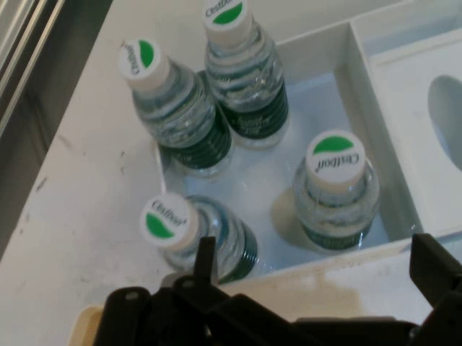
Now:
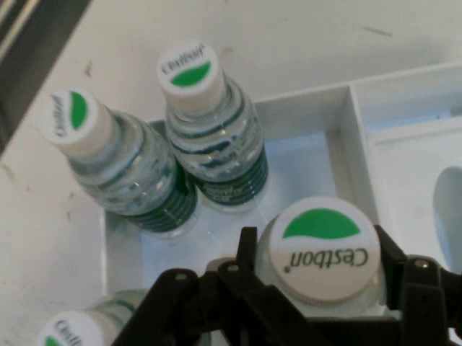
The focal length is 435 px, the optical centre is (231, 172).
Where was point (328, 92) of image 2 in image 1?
[332, 30]
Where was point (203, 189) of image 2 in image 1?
[238, 125]
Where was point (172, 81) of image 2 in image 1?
[214, 21]
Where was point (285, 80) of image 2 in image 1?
[292, 32]
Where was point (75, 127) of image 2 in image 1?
[146, 65]
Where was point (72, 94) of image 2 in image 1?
[140, 42]
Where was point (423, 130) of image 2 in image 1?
[414, 49]
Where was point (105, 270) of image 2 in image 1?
hidden
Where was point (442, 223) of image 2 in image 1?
[438, 126]
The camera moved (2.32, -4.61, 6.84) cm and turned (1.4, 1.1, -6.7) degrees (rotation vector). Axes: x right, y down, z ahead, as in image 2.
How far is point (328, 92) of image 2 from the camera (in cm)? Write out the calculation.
In image 1: (332, 30)
Lens distortion: small
With the camera's turn undone = (332, 30) rotated by (-1.4, -1.1, 6.7) degrees = (338, 54)
Parallax in y = 54 - 92 = -38 px
Pixels from centre = 54 - 172 = -118 px
Depth = (focal length * move down - pixels from centre * move ahead) / parallax = (435 * (-4.61) - (-118) * 6.84) / (-38) = (-2005.35 - (-807.12)) / (-38) = -1198.23 / (-38) = 31.5 cm
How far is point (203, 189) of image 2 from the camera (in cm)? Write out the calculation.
In image 1: (238, 125)
Lens distortion: small
With the camera's turn undone = (238, 125) rotated by (-1.4, -1.1, 6.7) degrees = (234, 136)
Parallax in y = 136 - 189 = -53 px
Pixels from centre = 136 - 172 = -36 px
Depth = (focal length * move down - pixels from centre * move ahead) / parallax = (435 * (-4.61) - (-36) * 6.84) / (-53) = (-2005.35 - (-246.24)) / (-53) = -1759.11 / (-53) = 33.2 cm
